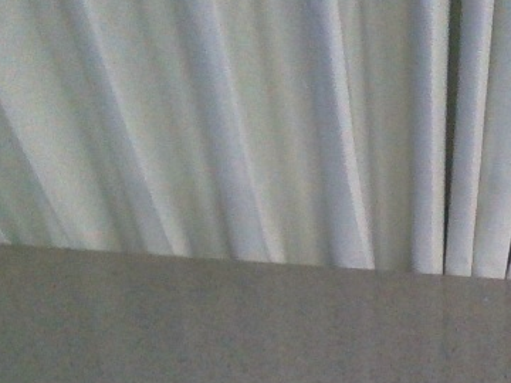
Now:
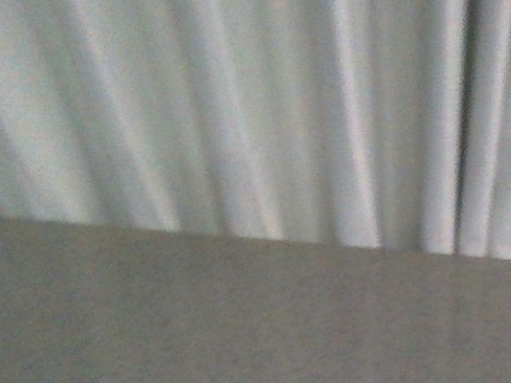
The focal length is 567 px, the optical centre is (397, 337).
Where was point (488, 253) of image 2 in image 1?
[474, 273]
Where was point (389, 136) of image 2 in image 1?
[382, 168]
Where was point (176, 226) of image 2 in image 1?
[187, 253]
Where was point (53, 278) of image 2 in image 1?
[72, 299]
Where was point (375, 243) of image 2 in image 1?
[370, 266]
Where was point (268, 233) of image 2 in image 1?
[272, 258]
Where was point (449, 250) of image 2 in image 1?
[438, 271]
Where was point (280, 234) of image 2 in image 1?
[283, 260]
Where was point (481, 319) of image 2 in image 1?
[467, 331]
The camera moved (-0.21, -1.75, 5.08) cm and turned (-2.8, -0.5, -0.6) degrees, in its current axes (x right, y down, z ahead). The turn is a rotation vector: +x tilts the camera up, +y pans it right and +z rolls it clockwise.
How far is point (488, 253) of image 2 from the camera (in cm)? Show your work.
Match in image 1: (474, 273)
Lens distortion: small
Corrected for the turn = (474, 273) rotated by (2.8, 0.5, 0.6) degrees = (480, 246)
Parallax in x = 480 − 488 = -8 px, too small to triangulate
Estimated depth ≈ 62.6 cm
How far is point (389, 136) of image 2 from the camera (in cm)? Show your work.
Match in image 1: (382, 168)
Lens distortion: small
Corrected for the turn = (382, 168) rotated by (2.8, 0.5, 0.6) degrees = (389, 137)
Parallax in y = 137 − 136 = 1 px, too small to triangulate
Estimated depth ≈ 59.1 cm
